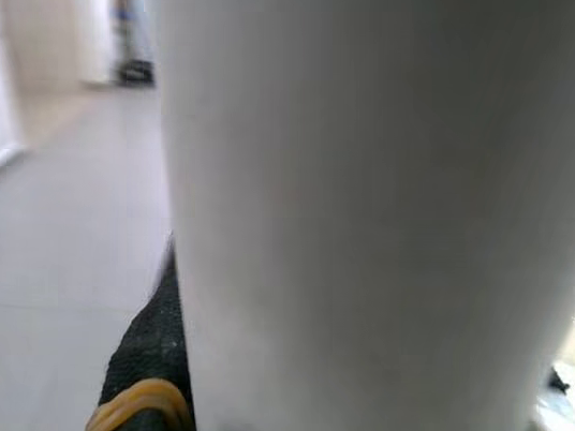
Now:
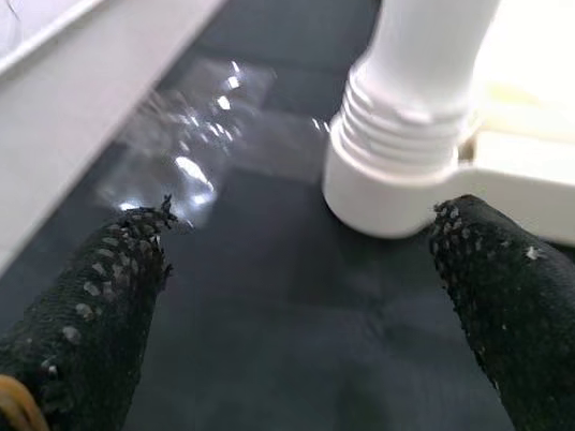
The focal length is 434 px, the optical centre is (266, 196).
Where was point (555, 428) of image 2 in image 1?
on the gripper
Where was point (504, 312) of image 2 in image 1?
on the gripper
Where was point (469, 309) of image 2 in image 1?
on the gripper
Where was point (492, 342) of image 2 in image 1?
on the gripper
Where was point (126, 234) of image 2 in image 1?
on the gripper
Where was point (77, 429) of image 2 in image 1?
on the gripper
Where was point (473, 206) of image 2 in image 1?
on the gripper
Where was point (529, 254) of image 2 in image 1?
on the gripper
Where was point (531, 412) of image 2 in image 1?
on the gripper
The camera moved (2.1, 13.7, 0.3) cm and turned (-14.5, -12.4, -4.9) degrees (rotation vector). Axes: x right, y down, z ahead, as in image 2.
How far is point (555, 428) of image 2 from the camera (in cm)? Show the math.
In image 1: it moves with the camera, so can't triangulate
Depth: about 6.4 cm
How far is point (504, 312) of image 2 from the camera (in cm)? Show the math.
In image 1: it moves with the camera, so can't triangulate
Depth: about 7.3 cm
